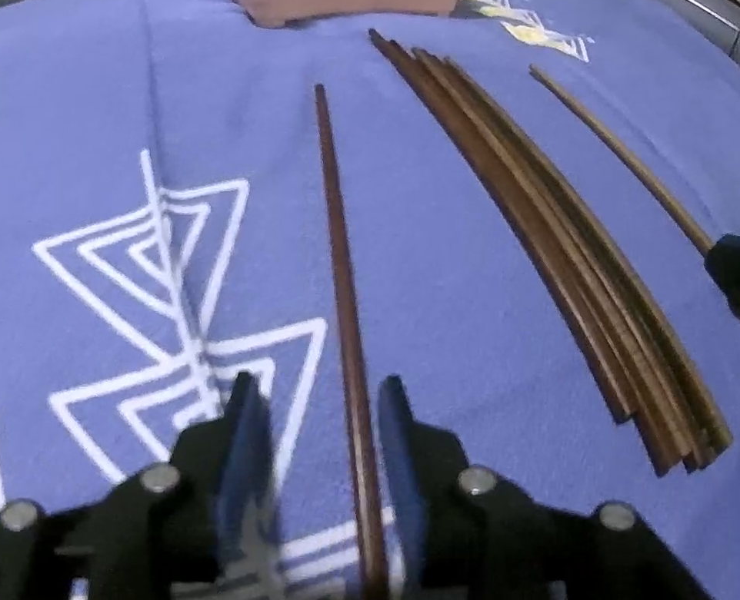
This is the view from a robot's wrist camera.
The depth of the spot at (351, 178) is 18.0 centimeters.
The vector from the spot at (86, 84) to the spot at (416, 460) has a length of 23.9 centimeters.
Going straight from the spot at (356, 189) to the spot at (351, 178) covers 0.6 centimeters.
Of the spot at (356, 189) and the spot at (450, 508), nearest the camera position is the spot at (450, 508).
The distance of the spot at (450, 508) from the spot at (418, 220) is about 11.5 centimeters.
